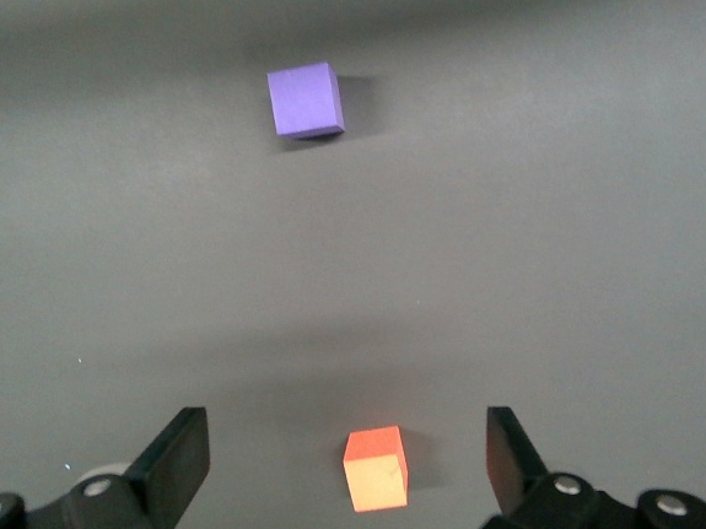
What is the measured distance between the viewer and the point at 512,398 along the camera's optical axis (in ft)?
1.806

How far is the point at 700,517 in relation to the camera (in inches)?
3.49

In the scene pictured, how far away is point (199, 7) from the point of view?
516mm

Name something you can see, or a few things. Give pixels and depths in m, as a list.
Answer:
- orange block (377, 469): 0.520 m
- purple block (303, 98): 0.464 m

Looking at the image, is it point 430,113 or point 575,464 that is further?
point 575,464

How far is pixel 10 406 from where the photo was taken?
0.639 m

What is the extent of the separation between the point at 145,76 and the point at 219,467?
483mm

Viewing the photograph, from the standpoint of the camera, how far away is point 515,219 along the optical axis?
0.514 m

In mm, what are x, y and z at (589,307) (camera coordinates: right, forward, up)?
(265, 520, -48)

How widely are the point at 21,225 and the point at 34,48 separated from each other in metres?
0.208

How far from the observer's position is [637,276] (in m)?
0.508

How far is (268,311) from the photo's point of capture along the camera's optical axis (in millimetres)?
569

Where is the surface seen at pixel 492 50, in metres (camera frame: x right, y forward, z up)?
(0.146, 0.486, 0.224)

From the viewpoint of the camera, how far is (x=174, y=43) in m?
0.526

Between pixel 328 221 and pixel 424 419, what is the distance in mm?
261

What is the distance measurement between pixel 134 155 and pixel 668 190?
0.594m

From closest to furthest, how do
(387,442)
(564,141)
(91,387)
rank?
(564,141) → (387,442) → (91,387)

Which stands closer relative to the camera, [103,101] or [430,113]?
[430,113]
